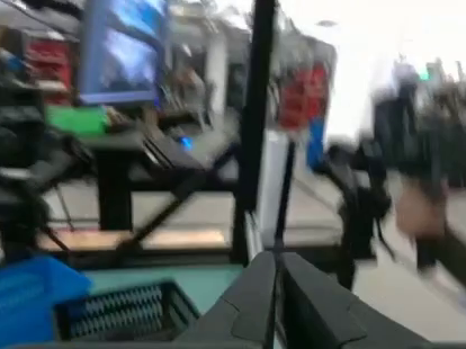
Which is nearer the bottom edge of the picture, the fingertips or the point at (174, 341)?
The point at (174, 341).
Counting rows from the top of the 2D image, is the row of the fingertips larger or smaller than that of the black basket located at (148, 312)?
Smaller.
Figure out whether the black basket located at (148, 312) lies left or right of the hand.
Left.
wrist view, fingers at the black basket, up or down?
Down.
